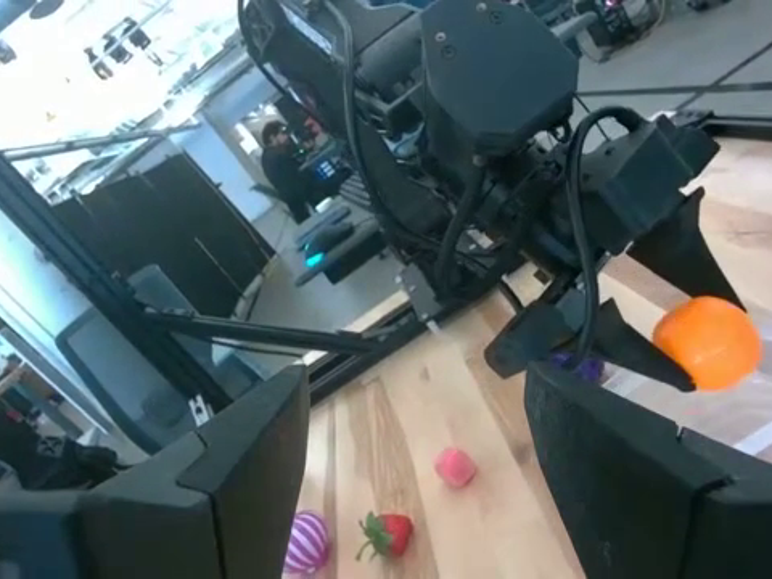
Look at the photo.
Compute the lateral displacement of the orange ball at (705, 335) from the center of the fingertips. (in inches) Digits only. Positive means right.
6.8
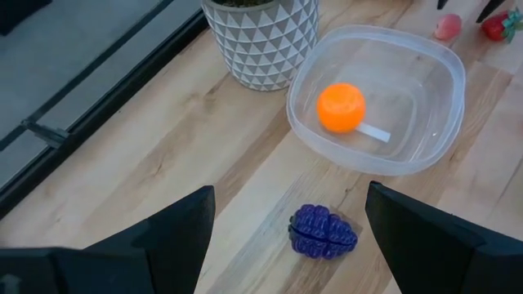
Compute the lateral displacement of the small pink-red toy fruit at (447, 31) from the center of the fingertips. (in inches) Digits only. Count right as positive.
9.0
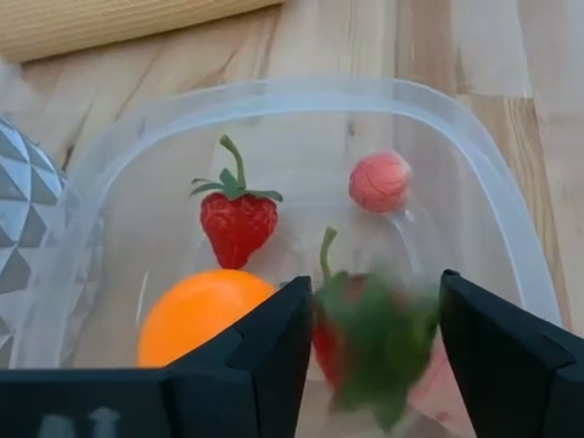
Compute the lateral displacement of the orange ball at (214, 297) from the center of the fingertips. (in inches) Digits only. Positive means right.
-1.9
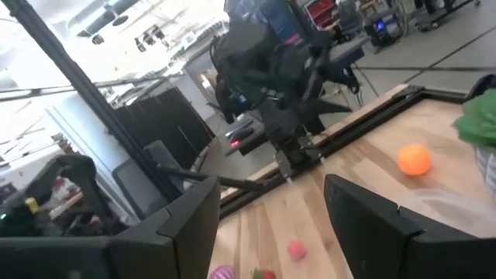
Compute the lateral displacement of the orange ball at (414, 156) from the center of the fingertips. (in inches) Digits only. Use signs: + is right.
11.0
